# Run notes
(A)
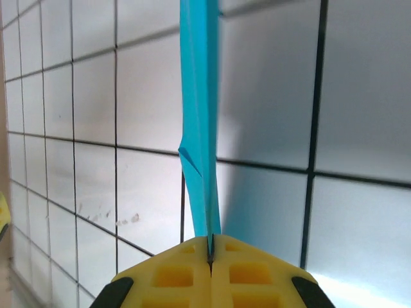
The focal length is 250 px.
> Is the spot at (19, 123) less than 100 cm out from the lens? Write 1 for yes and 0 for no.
1
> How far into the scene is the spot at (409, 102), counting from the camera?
The spot at (409, 102) sits 11.5 cm from the camera.
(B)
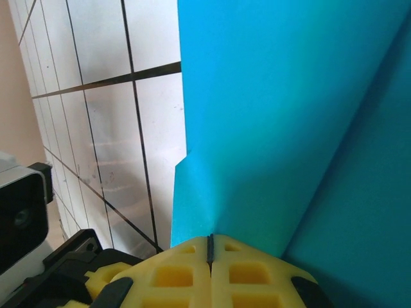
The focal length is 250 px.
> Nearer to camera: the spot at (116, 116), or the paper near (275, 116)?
Looking at the spot at (116, 116) and the paper near (275, 116), the camera sits closer to the paper near (275, 116).
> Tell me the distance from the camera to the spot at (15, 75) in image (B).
The distance between the lens and the spot at (15, 75) in image (B) is 51.7 cm.
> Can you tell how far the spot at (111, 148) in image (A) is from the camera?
The spot at (111, 148) in image (A) has a depth from the camera of 27.4 cm.
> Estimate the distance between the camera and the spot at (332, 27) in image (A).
The z-distance from the camera to the spot at (332, 27) in image (A) is 13.2 cm.
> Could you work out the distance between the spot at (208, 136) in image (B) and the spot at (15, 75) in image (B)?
The spot at (208, 136) in image (B) and the spot at (15, 75) in image (B) are 60.6 cm apart.
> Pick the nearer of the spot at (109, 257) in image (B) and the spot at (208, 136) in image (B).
From the camera's viewpoint, the closer of the spot at (109, 257) in image (B) and the spot at (208, 136) in image (B) is the spot at (208, 136) in image (B).
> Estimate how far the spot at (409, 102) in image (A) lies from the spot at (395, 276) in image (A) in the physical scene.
The straight-line distance between the spot at (395, 276) in image (A) and the spot at (409, 102) in image (A) is 8.4 cm.
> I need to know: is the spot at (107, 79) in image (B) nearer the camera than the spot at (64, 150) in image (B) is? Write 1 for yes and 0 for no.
1
